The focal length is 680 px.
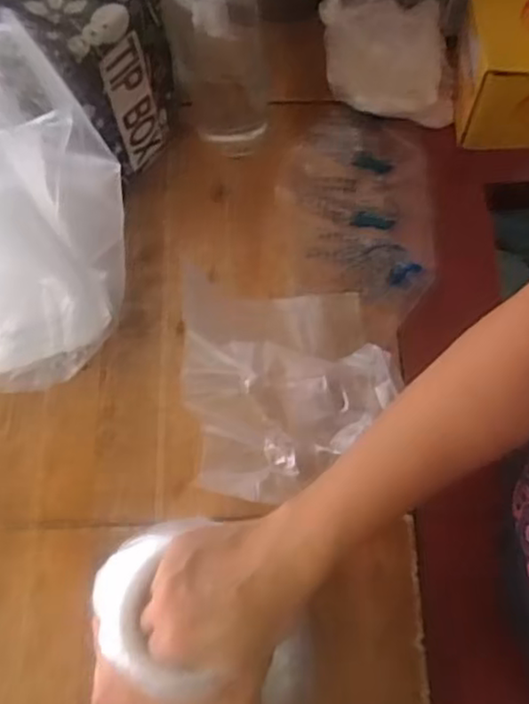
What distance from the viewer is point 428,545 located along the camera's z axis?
525mm

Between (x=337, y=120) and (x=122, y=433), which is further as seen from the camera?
(x=337, y=120)

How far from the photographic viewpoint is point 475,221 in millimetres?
611

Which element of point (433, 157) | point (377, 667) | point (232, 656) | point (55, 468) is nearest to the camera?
point (232, 656)

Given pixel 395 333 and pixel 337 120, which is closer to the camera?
pixel 395 333

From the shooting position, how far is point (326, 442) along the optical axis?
541mm

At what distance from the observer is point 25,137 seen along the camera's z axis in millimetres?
422

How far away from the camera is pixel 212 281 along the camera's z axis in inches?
23.33

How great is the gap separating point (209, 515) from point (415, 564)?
0.163m

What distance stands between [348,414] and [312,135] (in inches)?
11.09

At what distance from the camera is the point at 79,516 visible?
0.538m

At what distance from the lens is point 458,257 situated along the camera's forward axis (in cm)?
59.3

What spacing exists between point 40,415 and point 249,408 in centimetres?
17.0

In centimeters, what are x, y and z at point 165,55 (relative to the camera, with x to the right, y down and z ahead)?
(-7.9, -23.9, 55.9)

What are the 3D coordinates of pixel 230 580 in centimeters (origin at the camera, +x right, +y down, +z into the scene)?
(-1.9, 13.2, 39.7)

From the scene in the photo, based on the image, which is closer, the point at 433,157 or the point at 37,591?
the point at 37,591

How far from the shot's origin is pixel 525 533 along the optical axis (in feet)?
1.301

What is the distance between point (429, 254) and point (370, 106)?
0.158 meters

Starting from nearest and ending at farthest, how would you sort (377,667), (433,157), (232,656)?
1. (232,656)
2. (377,667)
3. (433,157)

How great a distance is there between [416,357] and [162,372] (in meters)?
0.214

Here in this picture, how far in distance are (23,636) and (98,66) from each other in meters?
0.413

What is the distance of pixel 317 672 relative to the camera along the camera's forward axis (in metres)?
0.486

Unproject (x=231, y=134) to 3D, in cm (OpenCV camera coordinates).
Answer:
(-3.0, -20.3, 64.2)
